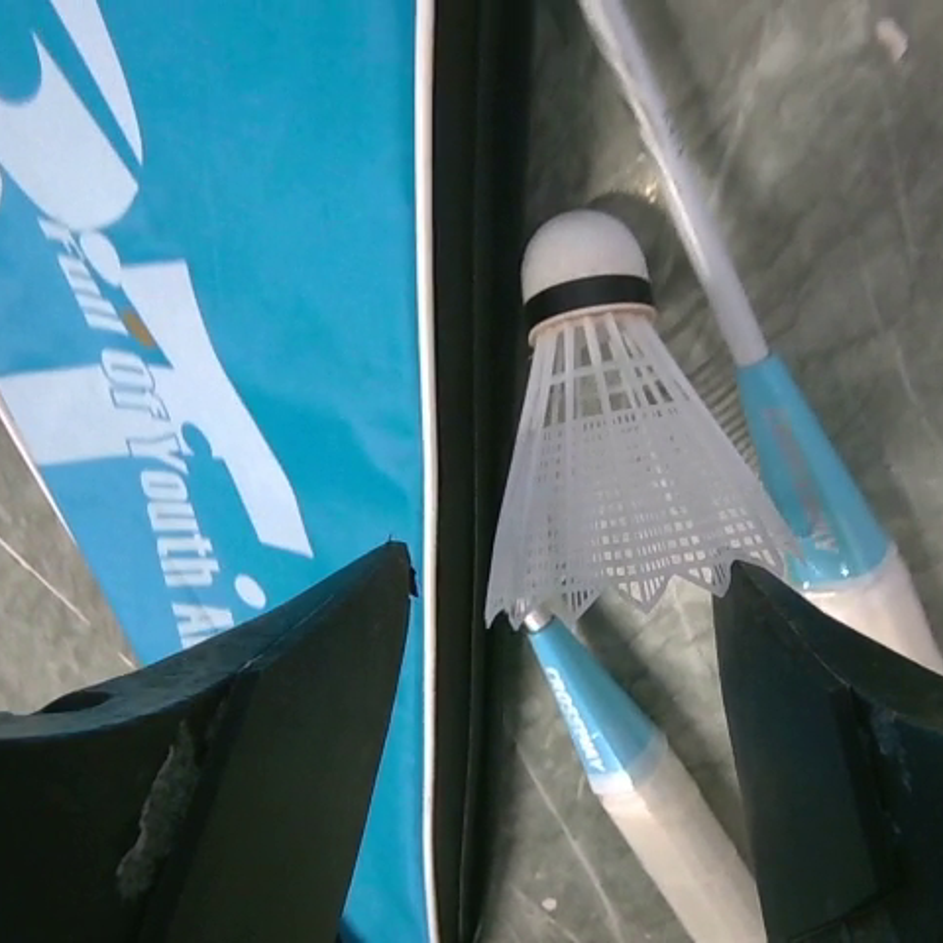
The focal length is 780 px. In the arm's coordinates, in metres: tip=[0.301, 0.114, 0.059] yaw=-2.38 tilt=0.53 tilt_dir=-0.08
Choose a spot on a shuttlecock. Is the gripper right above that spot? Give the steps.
Shuttlecock: pixel (621, 472)
Going straight down, the gripper lands at: (558, 563)
Offset right in the image ≈ 0.009 m
Offset up in the image ≈ 0.017 m
Image right, in the arm's axes = (cos(yaw), sin(yaw)) = (cos(-2.38), sin(-2.38)) = (-0.724, -0.690)
Image up, in the arm's axes = (-sin(yaw), cos(yaw)) = (0.690, -0.724)
Move = offset right × image right + offset up × image up = 0.009 × (-0.724, -0.690) + 0.017 × (0.690, -0.724) = (0.005, -0.019) m
Target = tip + move = (0.301, 0.114) + (0.005, -0.019) = (0.306, 0.095) m
Length of the move = √(0.005² + (-0.019)²) = 0.01965 m
Lined up (within 0.02 m)? 0.01965 < 0.02, so yes
